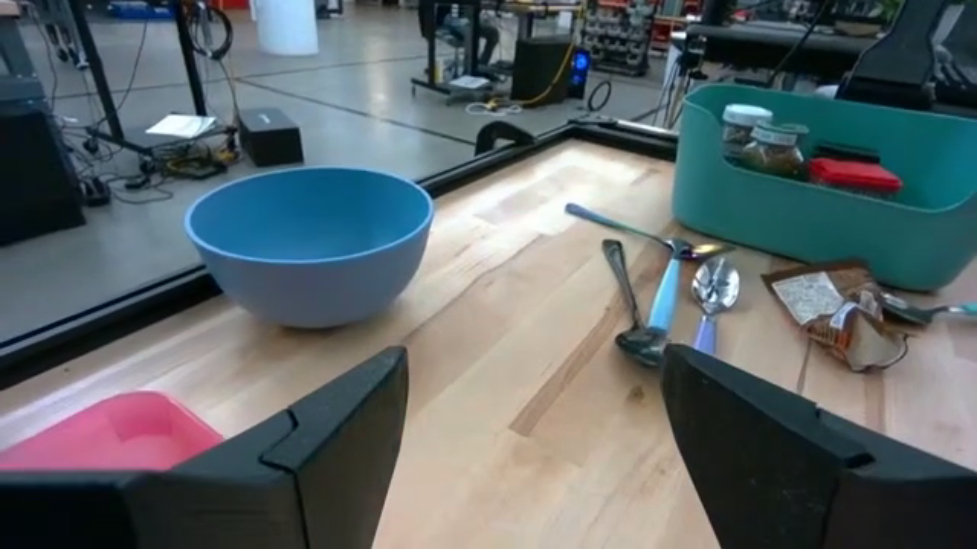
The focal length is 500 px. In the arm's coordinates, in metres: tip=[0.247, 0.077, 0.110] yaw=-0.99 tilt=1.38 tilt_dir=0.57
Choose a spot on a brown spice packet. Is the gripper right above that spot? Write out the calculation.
Brown spice packet: pixel (829, 292)
Where the gripper would land: below the picture
Offset right in the picture ≈ 0.253 m
Offset up in the picture ≈ 0.233 m
Picture right, in the arm's axes = (cos(yaw), sin(yaw)) = (cos(-0.99), sin(-0.99)) = (0.549, -0.836)
Picture up, in the arm's axes = (-sin(yaw), cos(yaw)) = (0.836, 0.549)
Move = offset right × picture right + offset up × picture up = 0.253 × (0.549, -0.836) + 0.233 × (0.836, 0.549) = (0.334, -0.084) m
Goal = tip + move = (0.247, 0.077) + (0.334, -0.084) = (0.581, -0.007) m
Distance to move = √(0.334² + (-0.084)²) = 0.344 m
Lined up (within 0.02 m)? 0.344 ≥ 0.02, so no
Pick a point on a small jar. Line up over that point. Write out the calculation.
Small jar: pixel (771, 157)
Where the gripper would land: below the picture
Offset right in the picture ≈ 0.241 m
Offset up in the picture ≈ 0.351 m
Picture right, in the arm's axes = (cos(yaw), sin(yaw)) = (cos(-0.99), sin(-0.99)) = (0.549, -0.836)
Picture up, in the arm's axes = (-sin(yaw), cos(yaw)) = (0.836, 0.549)
Move = offset right × picture right + offset up × picture up = 0.241 × (0.549, -0.836) + 0.351 × (0.836, 0.549) = (0.426, -0.009) m
Goal = tip + move = (0.247, 0.077) + (0.426, -0.009) = (0.673, 0.068) m
Distance to move = √(0.426² + (-0.009)²) = 0.426 m
Already lined up (within 0.02 m)? 0.426 ≥ 0.02, so no
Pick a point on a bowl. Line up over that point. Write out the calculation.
Bowl: pixel (307, 234)
Where the gripper would land: below the picture
Offset right in the picture ≈ -0.147 m
Offset up in the picture ≈ 0.257 m
Picture right, in the arm's axes = (cos(yaw), sin(yaw)) = (cos(-0.99), sin(-0.99)) = (0.549, -0.836)
Picture up, in the arm's axes = (-sin(yaw), cos(yaw)) = (0.836, 0.549)
Move = offset right × picture right + offset up × picture up = -0.147 × (0.549, -0.836) + 0.257 × (0.836, 0.549) = (0.134, 0.264) m
Goal = tip + move = (0.247, 0.077) + (0.134, 0.264) = (0.381, 0.341) m
Distance to move = √(0.134² + 0.264²) = 0.296 m
Already lined up (within 0.02 m)? 0.296 ≥ 0.02, so no
